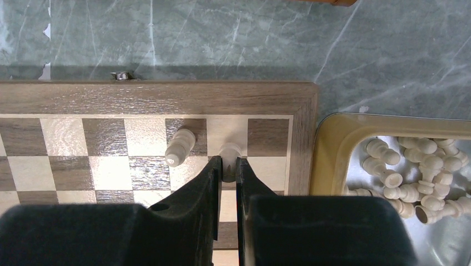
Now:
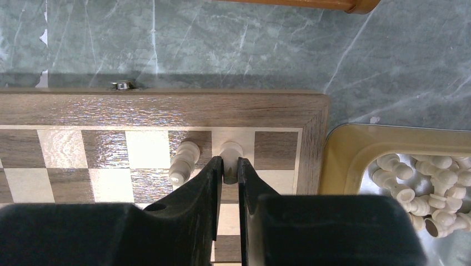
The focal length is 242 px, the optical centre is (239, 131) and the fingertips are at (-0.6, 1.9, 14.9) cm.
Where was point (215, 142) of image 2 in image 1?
[210, 130]
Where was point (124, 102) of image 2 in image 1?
[123, 91]
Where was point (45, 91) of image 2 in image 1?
[48, 81]
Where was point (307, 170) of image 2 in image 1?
[298, 157]
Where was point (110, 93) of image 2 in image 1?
[110, 82]
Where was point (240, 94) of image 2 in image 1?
[232, 83]
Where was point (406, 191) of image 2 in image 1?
[394, 175]
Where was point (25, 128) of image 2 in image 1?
[28, 117]
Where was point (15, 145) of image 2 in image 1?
[18, 133]
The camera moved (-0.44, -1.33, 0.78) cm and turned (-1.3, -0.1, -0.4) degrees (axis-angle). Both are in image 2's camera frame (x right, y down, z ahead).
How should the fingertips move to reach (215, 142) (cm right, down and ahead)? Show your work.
In image 1: (210, 130)
Lens distortion: small
Corrected for the turn = (210, 130) rotated by (1.3, 0.1, 0.4) degrees = (210, 124)
Disparity in y = 124 - 142 = -18 px
Pixels from centre = 124 - 131 = -7 px
Depth = (focal length · move down - pixels from centre · move ahead) / disparity = (242 · (-1.33) - (-7) · 0.78) / (-18) = (-321.86 - (-5.46)) / (-18) = -316.4 / (-18) = 17.6 cm
Right of the camera = (x - centre x) · depth / focal length = (215 - 239) · 17.6 / 242 = -1.7 cm
Down from the camera = (y - centre y) · depth / focal length = (142 - 131) · 17.6 / 242 = 0.8 cm
From the fingertips = (right, down, depth) - fingertips = (-1.7, 0.8, 17.6) - (-0.6, 1.9, 14.9) = (-1.1, -1.1, 2.7) cm
Between the fingers? no
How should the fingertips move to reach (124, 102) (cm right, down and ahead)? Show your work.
In image 1: (123, 91)
Lens distortion: small
Corrected for the turn = (123, 91) rotated by (1.3, 0.1, 0.4) degrees = (123, 85)
Disparity in y = 85 - 102 = -17 px
Pixels from centre = 85 - 131 = -46 px
Depth = (focal length · move down - pixels from centre · move ahead) / disparity = (242 · (-1.33) - (-46) · 0.78) / (-17) = (-321.86 - (-35.88)) / (-17) = -285.98 / (-17) = 16.8 cm
Right of the camera = (x - centre x) · depth / focal length = (124 - 239) · 16.8 / 242 = -8.0 cm
Down from the camera = (y - centre y) · depth / focal length = (102 - 131) · 16.8 / 242 = -2.0 cm
From the fingertips = (right, down, depth) - fingertips = (-8.0, -2.0, 16.8) - (-0.6, 1.9, 14.9) = (-7.4, -3.9, 1.9) cm
Between the fingers? no
